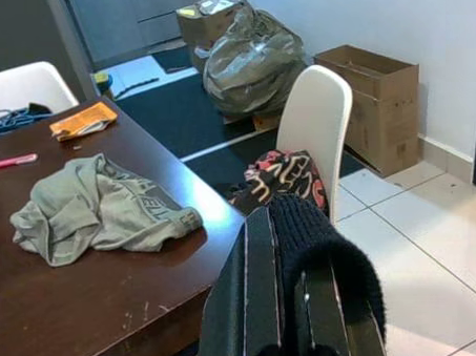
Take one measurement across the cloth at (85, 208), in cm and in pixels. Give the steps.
True span ≈ 20.5 cm
Opposite edges: (10, 220), (169, 196)
Apparent span = √((169 - 10)² + (220 - 196)²) = 161 px
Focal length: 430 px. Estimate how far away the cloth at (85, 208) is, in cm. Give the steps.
Distance = focal length · true span / apparent span = 430 · 20.5 / 161 = 54.8 cm
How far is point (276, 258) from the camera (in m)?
0.08
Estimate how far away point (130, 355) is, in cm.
40.2
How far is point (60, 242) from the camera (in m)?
0.52
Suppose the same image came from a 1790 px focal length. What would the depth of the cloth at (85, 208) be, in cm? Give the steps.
Distance = focal length · true span / apparent span = 1790 · 20.5 / 161 = 227.9 cm
